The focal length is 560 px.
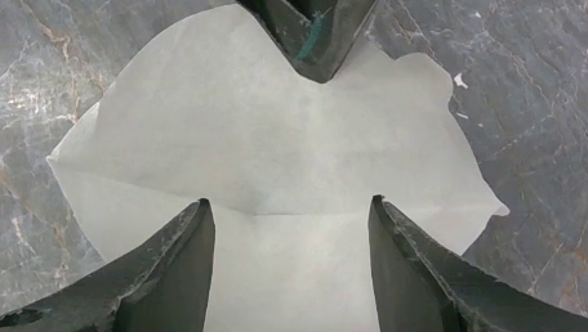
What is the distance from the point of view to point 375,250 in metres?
0.136

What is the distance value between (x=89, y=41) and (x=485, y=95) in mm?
249

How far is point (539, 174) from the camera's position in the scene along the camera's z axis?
1.161ft

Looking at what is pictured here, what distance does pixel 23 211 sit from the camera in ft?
1.068

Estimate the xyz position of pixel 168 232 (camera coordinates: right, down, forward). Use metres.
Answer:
(-0.027, 0.014, 0.119)

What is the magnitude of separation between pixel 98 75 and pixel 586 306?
33.4 centimetres

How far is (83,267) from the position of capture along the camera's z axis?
32.6 cm

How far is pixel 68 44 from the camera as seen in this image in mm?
335

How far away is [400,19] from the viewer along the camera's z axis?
354mm

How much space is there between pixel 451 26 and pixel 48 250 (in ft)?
0.930

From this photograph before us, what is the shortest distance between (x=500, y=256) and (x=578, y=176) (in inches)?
2.90

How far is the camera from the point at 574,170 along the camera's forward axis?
1.169 ft

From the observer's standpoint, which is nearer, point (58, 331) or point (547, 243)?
point (58, 331)

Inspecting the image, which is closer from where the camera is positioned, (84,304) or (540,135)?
(84,304)

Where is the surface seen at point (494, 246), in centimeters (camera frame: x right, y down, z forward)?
(12.5, 5.0, 34.8)

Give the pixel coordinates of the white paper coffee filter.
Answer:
[294, 162]

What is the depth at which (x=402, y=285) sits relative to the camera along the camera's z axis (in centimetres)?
10.5

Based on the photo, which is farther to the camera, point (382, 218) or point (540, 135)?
point (540, 135)
